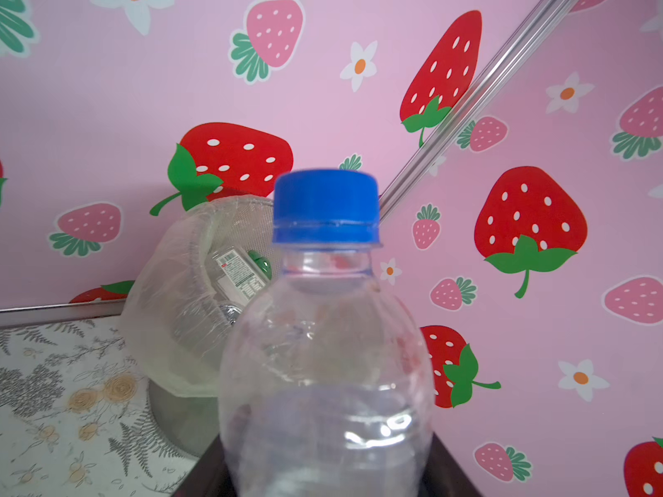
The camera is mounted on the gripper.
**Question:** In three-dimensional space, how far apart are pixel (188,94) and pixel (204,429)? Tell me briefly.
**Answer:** About 0.373 m, straight-line.

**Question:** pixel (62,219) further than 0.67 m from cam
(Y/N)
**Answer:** N.

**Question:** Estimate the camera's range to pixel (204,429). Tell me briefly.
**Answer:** Depth: 0.340 m.

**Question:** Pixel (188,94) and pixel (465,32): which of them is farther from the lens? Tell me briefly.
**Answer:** Pixel (465,32) sits farther back.

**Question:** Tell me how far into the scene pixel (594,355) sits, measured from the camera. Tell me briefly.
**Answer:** Close to 0.455 m.

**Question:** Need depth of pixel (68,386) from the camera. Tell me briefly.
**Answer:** Pixel (68,386) sits about 0.357 m away.

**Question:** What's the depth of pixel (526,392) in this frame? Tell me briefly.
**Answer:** Estimated at 0.512 m.

